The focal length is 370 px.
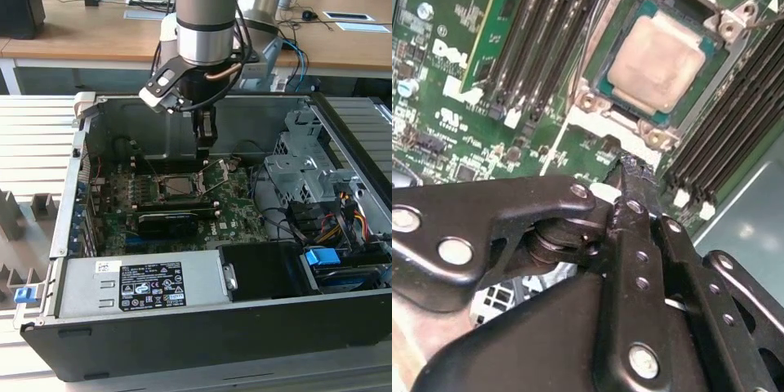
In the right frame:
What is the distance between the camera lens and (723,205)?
9.76 inches

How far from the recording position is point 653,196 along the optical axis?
144 mm

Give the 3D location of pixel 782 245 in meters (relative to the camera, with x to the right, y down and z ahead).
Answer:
(0.101, 0.026, 0.185)

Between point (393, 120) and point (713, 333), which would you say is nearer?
point (713, 333)

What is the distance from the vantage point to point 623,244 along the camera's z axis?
0.092 metres

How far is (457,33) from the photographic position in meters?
0.205

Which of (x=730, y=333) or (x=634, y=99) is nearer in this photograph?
(x=730, y=333)

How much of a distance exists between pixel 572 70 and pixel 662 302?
0.163 m

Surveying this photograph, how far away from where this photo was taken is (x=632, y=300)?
0.074m

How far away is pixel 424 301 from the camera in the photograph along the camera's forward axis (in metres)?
0.066

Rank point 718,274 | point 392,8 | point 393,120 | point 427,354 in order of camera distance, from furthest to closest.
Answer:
point 393,120 → point 392,8 → point 718,274 → point 427,354

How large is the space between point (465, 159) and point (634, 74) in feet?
0.399

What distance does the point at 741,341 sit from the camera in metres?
0.077

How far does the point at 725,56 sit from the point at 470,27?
0.140 metres

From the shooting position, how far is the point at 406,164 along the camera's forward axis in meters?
0.251

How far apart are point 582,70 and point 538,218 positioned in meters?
0.134

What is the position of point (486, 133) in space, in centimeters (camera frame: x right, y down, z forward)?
(-6.4, -3.9, 23.6)

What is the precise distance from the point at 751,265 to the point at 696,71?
0.365ft

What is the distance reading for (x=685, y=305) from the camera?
91 millimetres

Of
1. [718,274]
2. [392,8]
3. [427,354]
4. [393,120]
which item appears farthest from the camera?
[393,120]

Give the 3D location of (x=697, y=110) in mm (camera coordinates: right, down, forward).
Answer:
(65, -51, 217)

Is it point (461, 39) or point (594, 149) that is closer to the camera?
point (461, 39)

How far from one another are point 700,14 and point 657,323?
0.570 ft
